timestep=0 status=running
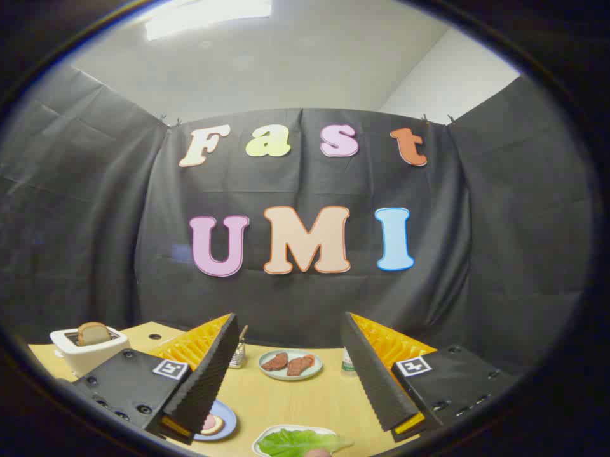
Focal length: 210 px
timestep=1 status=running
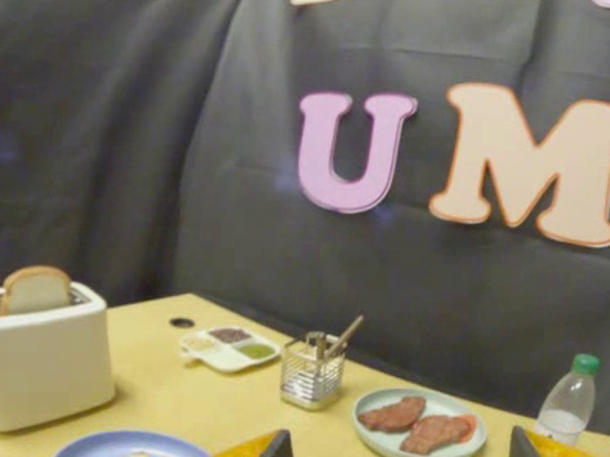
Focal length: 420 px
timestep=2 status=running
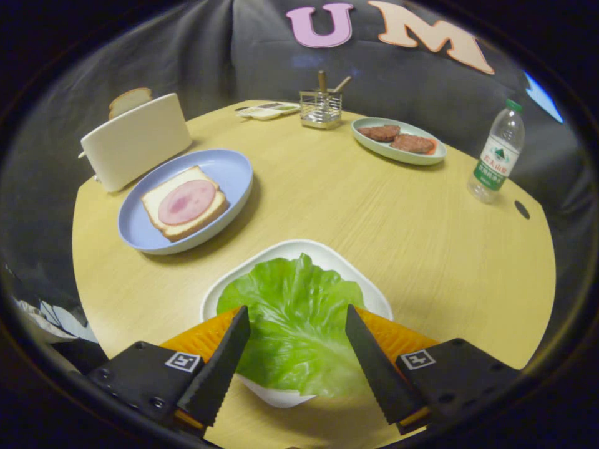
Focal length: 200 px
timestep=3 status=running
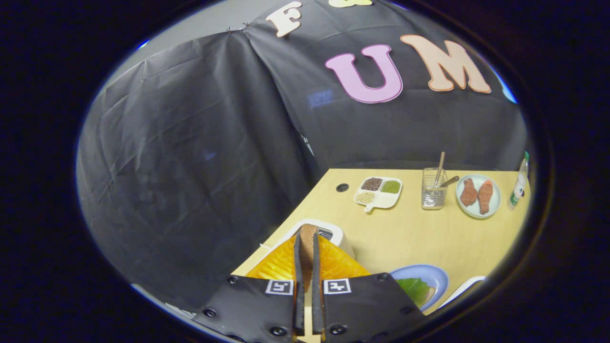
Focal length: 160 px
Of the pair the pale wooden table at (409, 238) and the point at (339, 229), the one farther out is the pale wooden table at (409, 238).
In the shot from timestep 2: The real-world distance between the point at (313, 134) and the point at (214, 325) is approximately 44 cm.
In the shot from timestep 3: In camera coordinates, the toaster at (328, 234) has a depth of 25 cm.
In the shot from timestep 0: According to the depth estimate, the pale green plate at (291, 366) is 52 cm from the camera.
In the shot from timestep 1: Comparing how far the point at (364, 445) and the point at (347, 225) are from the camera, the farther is the point at (347, 225).
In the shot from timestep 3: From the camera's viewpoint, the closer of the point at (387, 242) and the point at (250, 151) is the point at (387, 242).
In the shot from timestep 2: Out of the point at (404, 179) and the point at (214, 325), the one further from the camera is the point at (404, 179).
